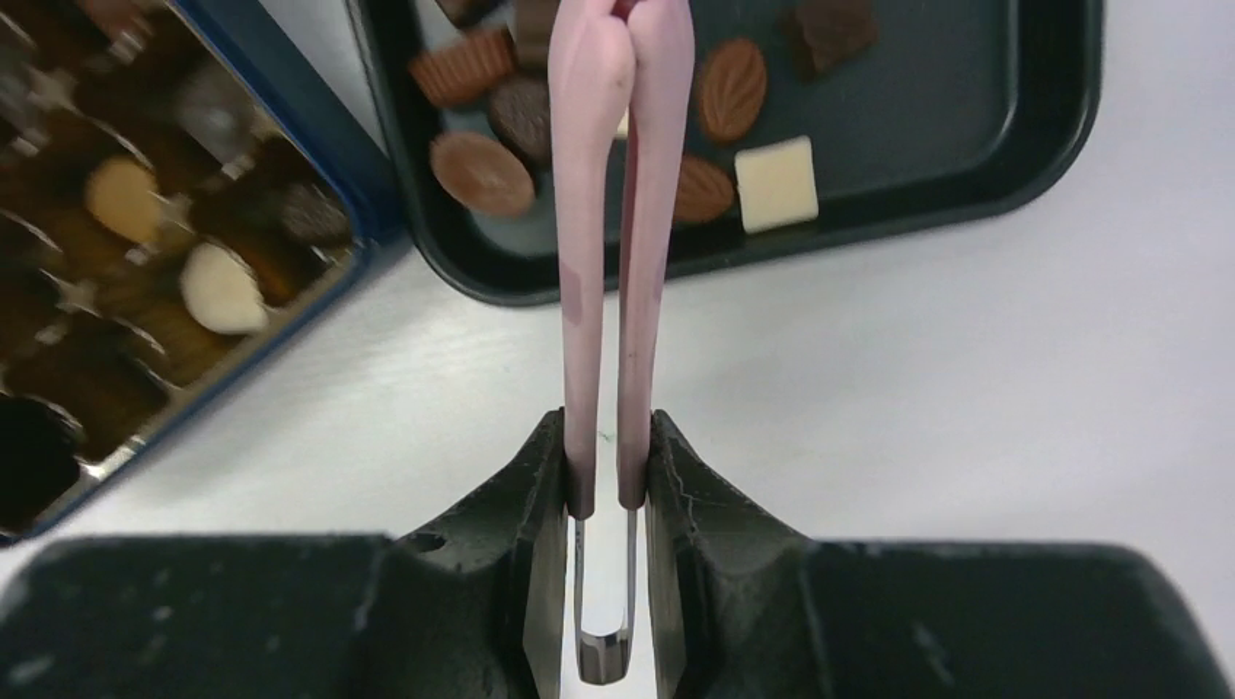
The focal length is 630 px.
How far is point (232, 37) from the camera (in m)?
0.17
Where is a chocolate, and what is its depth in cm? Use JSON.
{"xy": [520, 95], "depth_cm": 21.2}
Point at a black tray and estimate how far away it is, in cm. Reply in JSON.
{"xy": [945, 123], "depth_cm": 23.5}
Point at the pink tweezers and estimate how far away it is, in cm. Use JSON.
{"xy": [624, 40], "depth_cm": 6.4}
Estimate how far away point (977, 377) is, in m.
0.27
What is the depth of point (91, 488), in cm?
20.7
